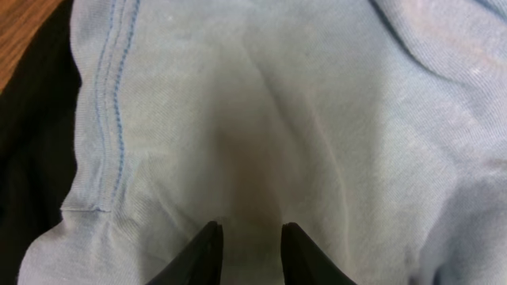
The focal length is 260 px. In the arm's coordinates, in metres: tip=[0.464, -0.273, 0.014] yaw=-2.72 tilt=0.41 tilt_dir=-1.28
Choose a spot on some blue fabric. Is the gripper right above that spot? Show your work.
Blue fabric: pixel (275, 113)
Where the gripper would land: (249, 228)
Gap right in the image ≈ 0.010 m
Gap up in the image ≈ 0.046 m
Image right, in the arm's axes = (cos(yaw), sin(yaw)) = (cos(-2.72), sin(-2.72)) = (-0.912, -0.409)
Image up, in the arm's axes = (-sin(yaw), cos(yaw)) = (0.409, -0.912)
Move = gap right × image right + gap up × image up = 0.010 × (-0.912, -0.409) + 0.046 × (0.409, -0.912) = (0.010, -0.046) m
Goal = tip + move = (0.464, -0.273) + (0.010, -0.046) = (0.474, -0.319) m
Distance to move = √(0.010² + (-0.046)²) = 0.047 m
Lined up (within 0.02 m)? 0.047 ≥ 0.02, so no
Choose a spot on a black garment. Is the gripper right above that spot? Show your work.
Black garment: pixel (40, 94)
Where the gripper would land: (249, 228)
Gap right in the image ≈ -0.084 m
Gap up in the image ≈ 0.053 m
Image right, in the arm's axes = (cos(yaw), sin(yaw)) = (cos(-2.72), sin(-2.72)) = (-0.912, -0.409)
Image up, in the arm's axes = (-sin(yaw), cos(yaw)) = (0.409, -0.912)
Move = gap right × image right + gap up × image up = -0.084 × (-0.912, -0.409) + 0.053 × (0.409, -0.912) = (0.098, -0.014) m
Goal = tip + move = (0.464, -0.273) + (0.098, -0.014) = (0.562, -0.287) m
Distance to move = √(0.098² + (-0.014)²) = 0.099 m
Lined up (within 0.02 m)? 0.099 ≥ 0.02, so no
